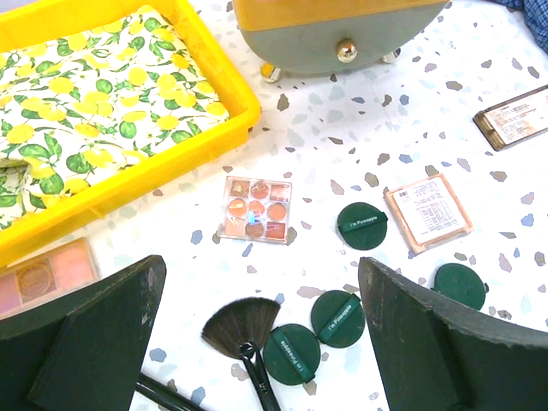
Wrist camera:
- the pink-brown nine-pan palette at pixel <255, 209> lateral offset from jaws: left by 0.015 m
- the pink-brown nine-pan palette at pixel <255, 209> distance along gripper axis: 0.149 m
